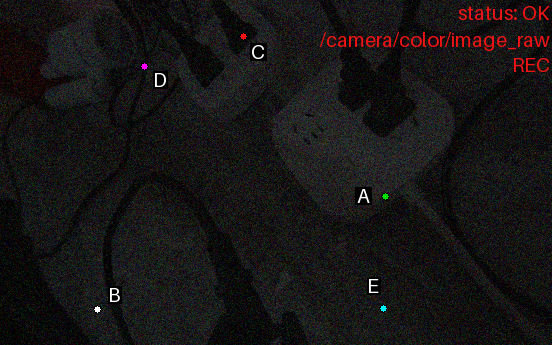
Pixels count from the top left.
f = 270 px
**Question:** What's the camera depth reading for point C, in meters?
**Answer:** 0.240

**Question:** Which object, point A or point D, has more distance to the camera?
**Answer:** point D

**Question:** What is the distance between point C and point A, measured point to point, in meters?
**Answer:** 0.176

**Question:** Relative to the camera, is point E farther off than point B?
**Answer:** No

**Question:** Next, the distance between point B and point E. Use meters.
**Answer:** 0.275

